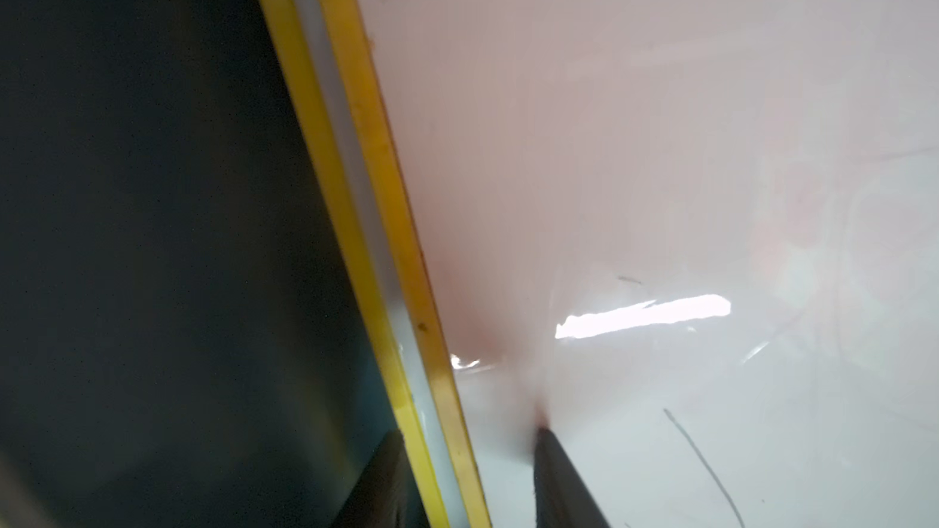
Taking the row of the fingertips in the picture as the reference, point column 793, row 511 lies below it.
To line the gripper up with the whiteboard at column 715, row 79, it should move 4 centimeters right and 8 centimeters up.
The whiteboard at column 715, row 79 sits 6 centimeters from the camera.
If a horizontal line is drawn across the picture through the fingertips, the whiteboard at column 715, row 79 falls above it.
